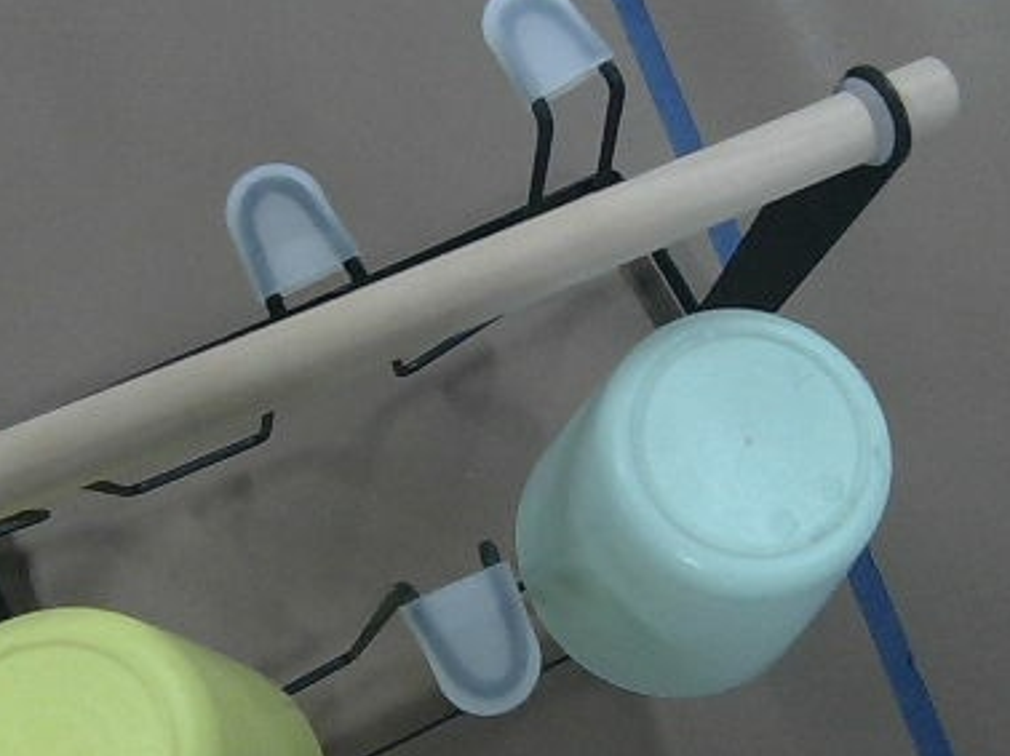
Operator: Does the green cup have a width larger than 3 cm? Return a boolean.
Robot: true
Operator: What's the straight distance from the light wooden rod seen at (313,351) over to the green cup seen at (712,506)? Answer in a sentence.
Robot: I'd say 7.9 cm.
